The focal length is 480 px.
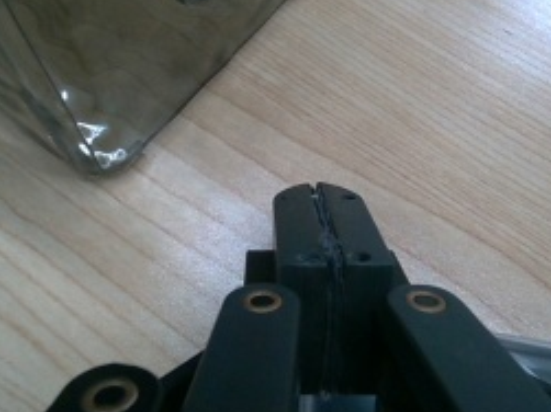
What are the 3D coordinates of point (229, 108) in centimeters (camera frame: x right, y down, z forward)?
(-1.3, -2.7, 12.9)

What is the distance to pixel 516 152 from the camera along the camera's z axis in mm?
128

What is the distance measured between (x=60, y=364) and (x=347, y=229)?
0.067m

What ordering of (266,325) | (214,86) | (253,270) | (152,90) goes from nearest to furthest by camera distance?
(266,325), (253,270), (152,90), (214,86)

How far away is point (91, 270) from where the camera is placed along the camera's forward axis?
109mm

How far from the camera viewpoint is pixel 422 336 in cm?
6.4

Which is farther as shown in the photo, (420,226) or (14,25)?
(420,226)

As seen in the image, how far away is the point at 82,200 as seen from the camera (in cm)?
11.6

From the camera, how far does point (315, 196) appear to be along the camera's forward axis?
99 millimetres

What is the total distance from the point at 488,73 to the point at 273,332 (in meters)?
0.112

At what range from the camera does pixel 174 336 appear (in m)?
0.104

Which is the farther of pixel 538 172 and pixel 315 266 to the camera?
pixel 538 172

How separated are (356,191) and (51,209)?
0.246 ft

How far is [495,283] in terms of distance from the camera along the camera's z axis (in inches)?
4.45

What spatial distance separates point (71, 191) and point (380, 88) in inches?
3.43

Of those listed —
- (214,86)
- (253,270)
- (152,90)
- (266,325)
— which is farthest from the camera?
(214,86)

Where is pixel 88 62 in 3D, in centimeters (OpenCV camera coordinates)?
(-3.4, -2.6, 8.6)

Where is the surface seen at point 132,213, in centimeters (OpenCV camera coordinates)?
(-3.5, 0.2, 11.5)

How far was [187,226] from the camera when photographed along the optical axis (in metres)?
0.115

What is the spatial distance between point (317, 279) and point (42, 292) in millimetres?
67

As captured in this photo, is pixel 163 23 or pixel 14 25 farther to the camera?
pixel 163 23

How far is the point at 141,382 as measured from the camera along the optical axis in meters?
0.058
